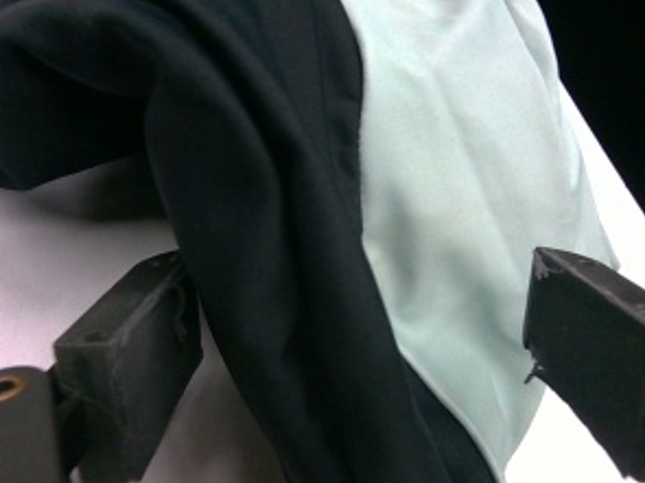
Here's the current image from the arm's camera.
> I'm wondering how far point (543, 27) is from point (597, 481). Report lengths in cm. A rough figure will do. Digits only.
20
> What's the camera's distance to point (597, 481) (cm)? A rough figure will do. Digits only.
21
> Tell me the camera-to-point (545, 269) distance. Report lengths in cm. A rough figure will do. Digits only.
9
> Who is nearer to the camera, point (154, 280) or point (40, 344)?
point (154, 280)
